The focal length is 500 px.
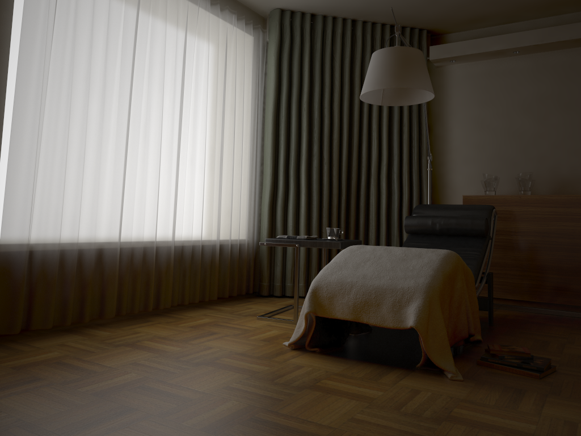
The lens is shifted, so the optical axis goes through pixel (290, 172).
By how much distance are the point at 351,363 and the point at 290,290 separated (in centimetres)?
189

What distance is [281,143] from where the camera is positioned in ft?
14.0

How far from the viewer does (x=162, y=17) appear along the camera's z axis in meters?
3.39

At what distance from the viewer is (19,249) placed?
8.18ft

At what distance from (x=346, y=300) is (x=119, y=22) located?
2.14m

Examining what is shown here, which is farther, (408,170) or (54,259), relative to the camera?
(408,170)

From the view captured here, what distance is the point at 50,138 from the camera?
8.75 ft

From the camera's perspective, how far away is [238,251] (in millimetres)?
3970

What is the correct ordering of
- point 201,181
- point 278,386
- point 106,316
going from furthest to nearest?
point 201,181, point 106,316, point 278,386

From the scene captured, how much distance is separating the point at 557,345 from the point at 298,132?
8.11 ft

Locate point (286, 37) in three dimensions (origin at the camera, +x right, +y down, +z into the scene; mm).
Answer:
(-32, -1175, 4360)

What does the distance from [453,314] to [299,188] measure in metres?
2.07

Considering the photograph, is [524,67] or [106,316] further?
[524,67]

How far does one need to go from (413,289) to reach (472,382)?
429 mm

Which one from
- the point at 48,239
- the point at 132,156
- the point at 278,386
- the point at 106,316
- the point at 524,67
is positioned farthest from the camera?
the point at 524,67

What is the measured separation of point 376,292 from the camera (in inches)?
90.3

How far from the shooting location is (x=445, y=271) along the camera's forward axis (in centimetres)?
238

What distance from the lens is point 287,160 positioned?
4343mm

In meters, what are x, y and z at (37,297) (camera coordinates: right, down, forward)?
(-1.30, 0.64, 2.58)

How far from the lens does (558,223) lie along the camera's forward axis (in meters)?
3.78

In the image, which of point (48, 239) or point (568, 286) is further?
point (568, 286)

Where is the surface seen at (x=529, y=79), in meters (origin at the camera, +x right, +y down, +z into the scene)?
(2.10, -0.82, 4.40)

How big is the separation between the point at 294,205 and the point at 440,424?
2.72 m
